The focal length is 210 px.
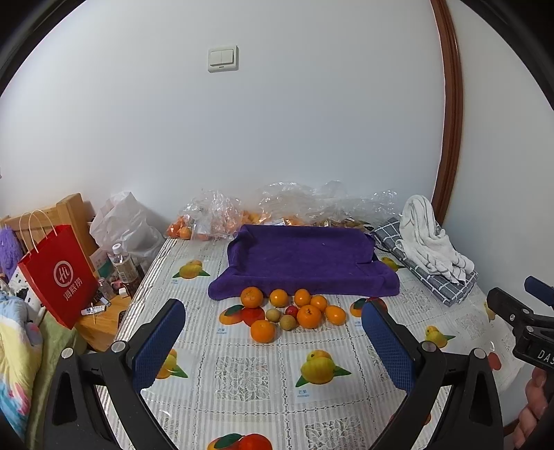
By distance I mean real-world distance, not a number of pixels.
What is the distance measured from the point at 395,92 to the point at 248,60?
46.5 centimetres

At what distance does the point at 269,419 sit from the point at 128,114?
0.853 m

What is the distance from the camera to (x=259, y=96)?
0.503 m

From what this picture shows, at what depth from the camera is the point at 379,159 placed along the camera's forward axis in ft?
1.961

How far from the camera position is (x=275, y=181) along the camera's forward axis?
0.638 meters

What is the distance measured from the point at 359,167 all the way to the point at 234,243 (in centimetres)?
45.4

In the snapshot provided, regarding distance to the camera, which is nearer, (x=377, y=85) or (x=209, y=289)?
(x=209, y=289)

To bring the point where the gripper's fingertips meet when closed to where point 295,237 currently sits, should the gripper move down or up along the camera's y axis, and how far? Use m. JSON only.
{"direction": "up", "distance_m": 0.042}

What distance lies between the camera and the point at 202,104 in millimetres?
506

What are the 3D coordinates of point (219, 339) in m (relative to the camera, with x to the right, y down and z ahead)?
(-0.091, 0.164, 0.321)

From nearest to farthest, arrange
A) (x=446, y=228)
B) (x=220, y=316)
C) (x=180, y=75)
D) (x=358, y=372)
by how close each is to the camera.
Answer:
(x=358, y=372)
(x=220, y=316)
(x=180, y=75)
(x=446, y=228)

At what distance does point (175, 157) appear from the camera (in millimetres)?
584

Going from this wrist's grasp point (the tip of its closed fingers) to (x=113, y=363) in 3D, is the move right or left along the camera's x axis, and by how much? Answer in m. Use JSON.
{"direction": "left", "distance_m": 0.059}

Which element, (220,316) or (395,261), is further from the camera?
(395,261)

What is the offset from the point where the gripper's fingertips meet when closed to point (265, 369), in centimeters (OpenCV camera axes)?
(-1.3, 15.8, 14.5)

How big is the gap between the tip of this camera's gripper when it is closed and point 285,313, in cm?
24.8

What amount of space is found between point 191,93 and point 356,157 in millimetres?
541

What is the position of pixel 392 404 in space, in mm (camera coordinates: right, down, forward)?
(175, 241, 207)

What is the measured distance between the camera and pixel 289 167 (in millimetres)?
617

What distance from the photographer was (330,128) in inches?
21.75

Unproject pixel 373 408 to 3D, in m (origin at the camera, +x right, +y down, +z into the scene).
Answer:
(0.141, 0.239, 0.208)

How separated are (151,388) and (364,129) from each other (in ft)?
2.624

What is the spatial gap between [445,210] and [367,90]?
539mm

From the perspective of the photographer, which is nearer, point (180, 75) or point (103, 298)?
point (180, 75)

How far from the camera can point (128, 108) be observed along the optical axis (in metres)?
0.476

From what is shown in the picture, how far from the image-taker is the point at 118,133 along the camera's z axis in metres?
0.515

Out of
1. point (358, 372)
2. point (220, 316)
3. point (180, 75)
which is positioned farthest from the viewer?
point (180, 75)
